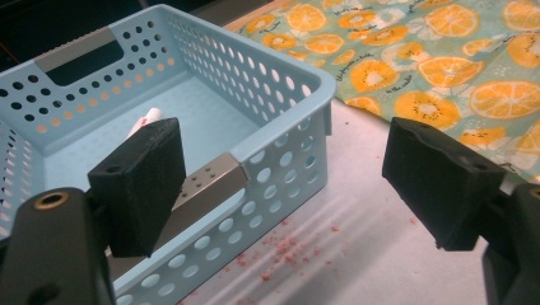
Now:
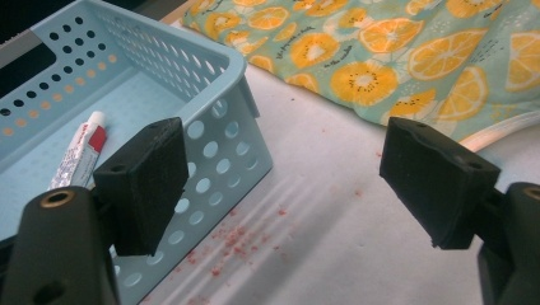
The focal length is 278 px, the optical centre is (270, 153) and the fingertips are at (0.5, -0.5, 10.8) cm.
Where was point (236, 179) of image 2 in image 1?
[296, 191]
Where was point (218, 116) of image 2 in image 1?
[300, 129]
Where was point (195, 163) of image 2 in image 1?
[271, 169]
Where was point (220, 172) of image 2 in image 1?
[287, 181]
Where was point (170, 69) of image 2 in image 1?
[235, 78]
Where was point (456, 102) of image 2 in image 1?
[536, 139]
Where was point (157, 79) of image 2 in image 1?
[213, 86]
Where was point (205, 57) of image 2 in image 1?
[288, 73]
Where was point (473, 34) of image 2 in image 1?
[537, 89]
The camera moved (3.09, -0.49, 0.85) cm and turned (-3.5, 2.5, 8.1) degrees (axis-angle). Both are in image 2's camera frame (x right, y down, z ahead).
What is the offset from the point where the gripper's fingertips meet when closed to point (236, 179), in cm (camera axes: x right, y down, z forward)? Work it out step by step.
Same point in image 1: (296, 191)
Lens distortion: small
With the camera's turn undone = (296, 191) rotated by (3.5, -2.5, -8.1) degrees = (288, 171)
Disparity in x = 288 - 236 = 52 px
Pixels from centre = 288 - 270 = 18 px
Depth = (focal length · move right - pixels from centre · move ahead) / disparity = (278 · 3.09 - 18 · 0.85) / 52 = (859.02 - 15.3) / 52 = 843.72 / 52 = 16.2 cm
Right of the camera = (x - centre x) · depth / focal length = (236 - 270) · 16.2 / 278 = -2.0 cm
Down from the camera = (y - centre y) · depth / focal length = (179 - 153) · 16.2 / 278 = 1.5 cm
Offset = (right, down, depth) - fingertips = (-2.0, 1.5, 16.2) - (0.5, -0.5, 10.8) = (-2.5, 2.0, 5.4) cm
Between the fingers? no
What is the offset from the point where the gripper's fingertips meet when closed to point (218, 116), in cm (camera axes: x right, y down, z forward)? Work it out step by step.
Same point in image 1: (300, 129)
Lens distortion: small
With the camera's turn undone = (300, 129) rotated by (3.5, -2.5, -8.1) degrees = (283, 109)
Disparity in x = 283 - 218 = 65 px
Pixels from centre = 283 - 270 = 13 px
Depth = (focal length · move right - pixels from centre · move ahead) / disparity = (278 · 3.09 - 13 · 0.85) / 65 = (859.02 - 11.05) / 65 = 847.97 / 65 = 13.0 cm
Right of the camera = (x - centre x) · depth / focal length = (218 - 270) · 13.0 / 278 = -2.4 cm
Down from the camera = (y - centre y) · depth / focal length = (116 - 153) · 13.0 / 278 = -1.7 cm
Offset = (right, down, depth) - fingertips = (-2.4, -1.7, 13.0) - (0.5, -0.5, 10.8) = (-2.9, -1.2, 2.2) cm
Between the fingers? no
